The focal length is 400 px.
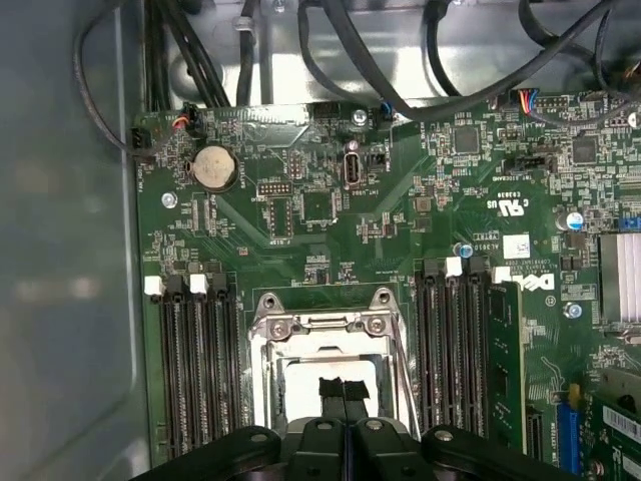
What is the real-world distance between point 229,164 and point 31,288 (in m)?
0.096

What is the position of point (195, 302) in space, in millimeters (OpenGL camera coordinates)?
(-61, -28, -192)

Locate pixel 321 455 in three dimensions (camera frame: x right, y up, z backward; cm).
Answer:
(0.0, -5.2, -9.7)

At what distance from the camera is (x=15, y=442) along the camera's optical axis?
117mm

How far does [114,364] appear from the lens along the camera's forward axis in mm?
174

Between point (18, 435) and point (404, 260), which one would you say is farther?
point (404, 260)

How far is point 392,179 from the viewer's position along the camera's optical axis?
7.74 inches

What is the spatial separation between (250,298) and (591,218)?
0.573ft

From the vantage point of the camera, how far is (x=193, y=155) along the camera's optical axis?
192 millimetres

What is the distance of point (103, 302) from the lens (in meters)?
0.169

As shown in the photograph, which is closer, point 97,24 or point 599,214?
point 97,24

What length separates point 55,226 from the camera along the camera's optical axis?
0.140m

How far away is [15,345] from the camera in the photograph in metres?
0.119

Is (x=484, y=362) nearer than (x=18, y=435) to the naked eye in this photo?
No

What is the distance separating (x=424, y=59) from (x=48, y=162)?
181mm

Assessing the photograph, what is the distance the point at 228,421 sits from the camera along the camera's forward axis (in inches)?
7.71

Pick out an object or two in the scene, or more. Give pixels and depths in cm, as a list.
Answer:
- socket (326, 325): 19.2 cm
- big circuit board (332, 234): 19.7 cm

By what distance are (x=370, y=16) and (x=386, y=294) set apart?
147 mm
